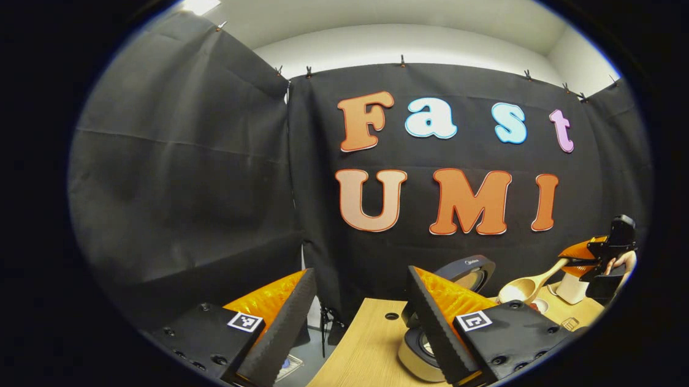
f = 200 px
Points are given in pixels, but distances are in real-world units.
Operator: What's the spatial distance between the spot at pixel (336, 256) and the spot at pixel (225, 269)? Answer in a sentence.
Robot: The distance from the spot at pixel (336, 256) to the spot at pixel (225, 269) is 0.603 metres.
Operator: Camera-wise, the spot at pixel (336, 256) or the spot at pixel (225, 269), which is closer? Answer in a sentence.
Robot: Comparing the spot at pixel (336, 256) and the spot at pixel (225, 269), the smaller distance from the camera belongs to the spot at pixel (225, 269).
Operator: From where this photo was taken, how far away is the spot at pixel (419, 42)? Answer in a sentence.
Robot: From where the picture was taken, the spot at pixel (419, 42) is about 0.737 metres away.
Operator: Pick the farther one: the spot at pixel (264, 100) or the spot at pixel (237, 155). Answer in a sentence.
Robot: Between the spot at pixel (264, 100) and the spot at pixel (237, 155), the more distant from the lens is the spot at pixel (264, 100).
